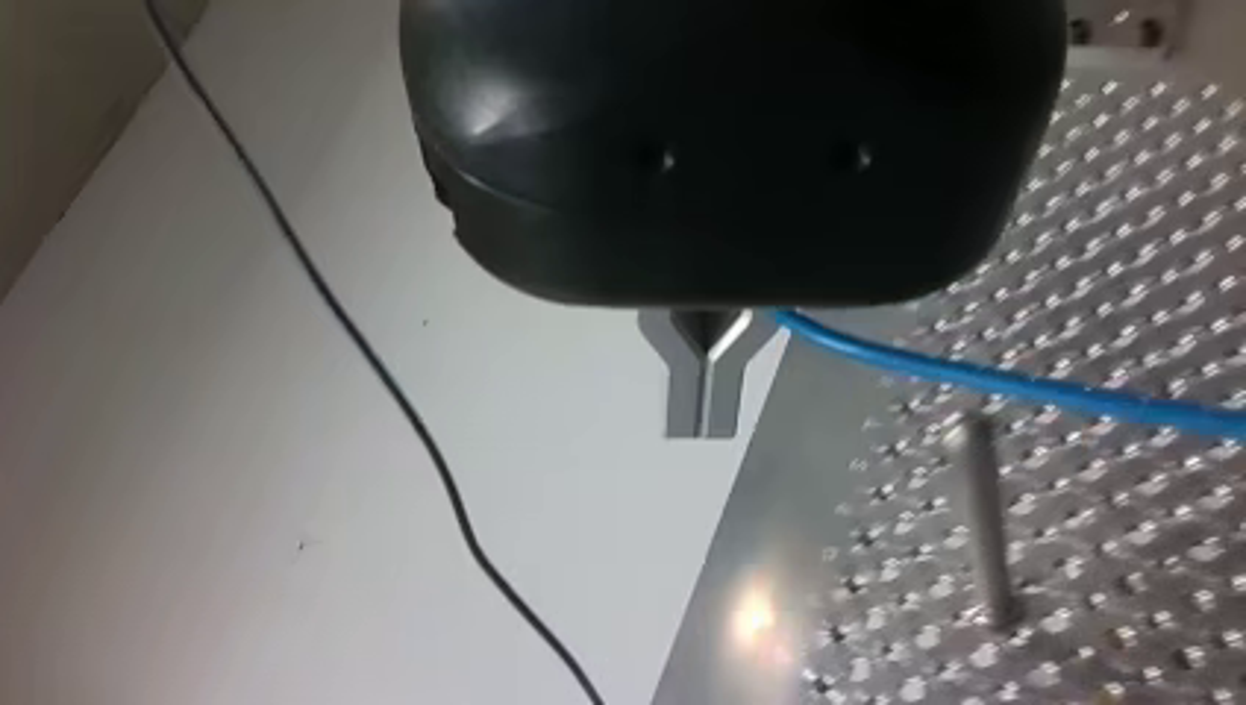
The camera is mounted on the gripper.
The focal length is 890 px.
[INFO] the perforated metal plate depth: 15in.
